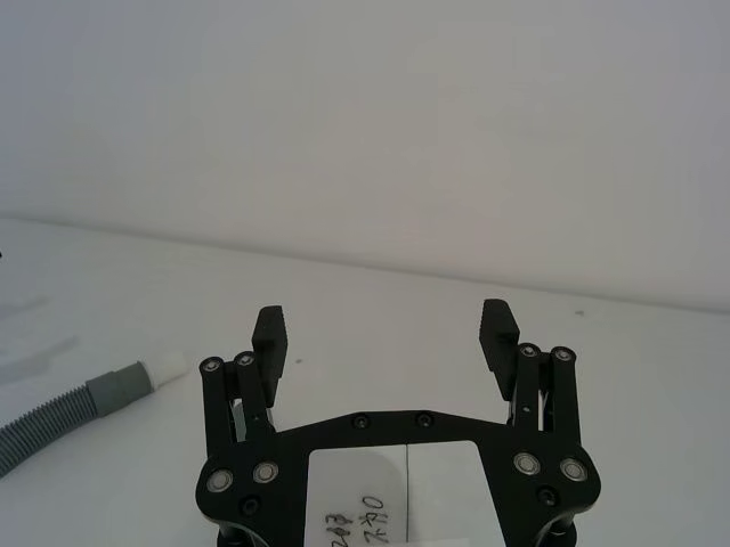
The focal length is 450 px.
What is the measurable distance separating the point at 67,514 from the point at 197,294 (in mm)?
193

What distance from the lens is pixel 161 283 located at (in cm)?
41.4

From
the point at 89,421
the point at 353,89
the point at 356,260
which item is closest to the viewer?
the point at 89,421

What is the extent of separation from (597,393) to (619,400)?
0.048ft

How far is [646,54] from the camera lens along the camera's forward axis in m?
0.327

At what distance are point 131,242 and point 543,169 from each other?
1.359 feet

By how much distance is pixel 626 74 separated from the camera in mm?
336

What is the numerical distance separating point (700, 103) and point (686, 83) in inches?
0.81

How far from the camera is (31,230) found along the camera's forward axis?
48.6 cm

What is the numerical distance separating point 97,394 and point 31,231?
0.296 m

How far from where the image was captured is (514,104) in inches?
14.19

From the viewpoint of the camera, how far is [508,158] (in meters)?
0.387

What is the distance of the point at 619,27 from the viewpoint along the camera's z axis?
1.049 feet

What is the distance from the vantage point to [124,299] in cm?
39.5

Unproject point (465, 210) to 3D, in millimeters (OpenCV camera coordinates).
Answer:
(97, -60, 421)

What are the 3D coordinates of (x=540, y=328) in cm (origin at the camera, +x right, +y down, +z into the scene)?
(14.6, 4.5, 36.8)

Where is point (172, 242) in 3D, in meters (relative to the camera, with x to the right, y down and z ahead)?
(-0.200, -0.033, 0.472)

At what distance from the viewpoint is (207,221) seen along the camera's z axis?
49.8 centimetres

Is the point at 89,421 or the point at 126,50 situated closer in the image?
the point at 89,421

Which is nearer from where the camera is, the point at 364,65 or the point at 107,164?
the point at 364,65

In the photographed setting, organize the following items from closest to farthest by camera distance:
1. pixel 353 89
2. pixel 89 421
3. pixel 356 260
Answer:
1. pixel 89 421
2. pixel 353 89
3. pixel 356 260

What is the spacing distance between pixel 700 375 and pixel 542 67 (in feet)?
0.844

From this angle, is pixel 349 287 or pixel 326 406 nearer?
pixel 326 406
